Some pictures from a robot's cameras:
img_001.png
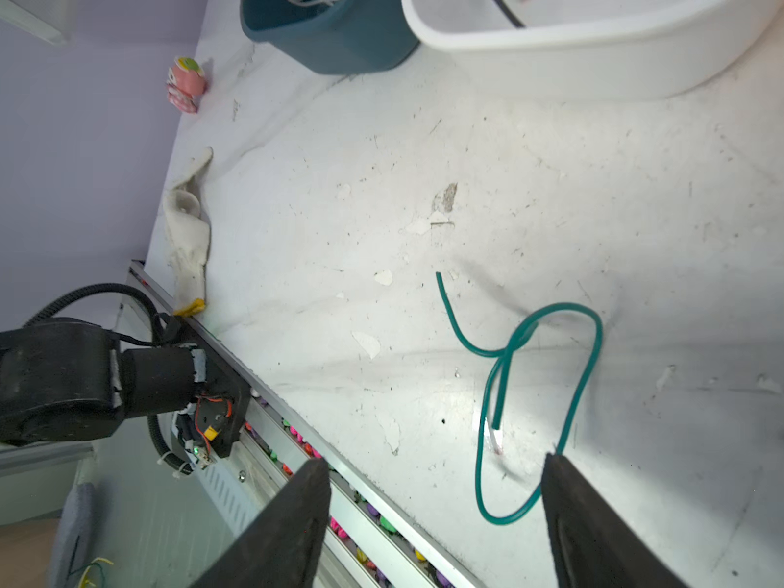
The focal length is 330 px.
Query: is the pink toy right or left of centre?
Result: left
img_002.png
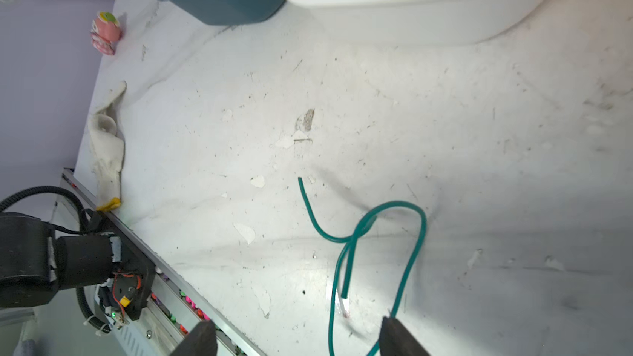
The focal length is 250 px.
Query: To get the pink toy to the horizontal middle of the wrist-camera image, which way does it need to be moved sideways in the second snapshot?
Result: right
